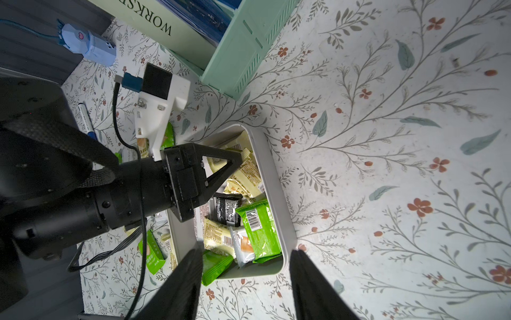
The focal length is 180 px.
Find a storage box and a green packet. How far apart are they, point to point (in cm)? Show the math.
Storage box: at (181, 230), depth ≈ 31.5 cm
Green packet: at (256, 216), depth ≈ 23.5 cm
Offset across the image ≈ 13.6 cm
Depth offset = 31.5 - 23.5 = 8.0 cm
Total distance = sqrt(offset across the image^2 + depth offset^2) = sqrt(13.6^2 + 8.0^2) = 15.8 cm
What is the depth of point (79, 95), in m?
0.594
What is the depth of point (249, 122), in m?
0.299
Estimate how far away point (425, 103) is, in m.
0.197
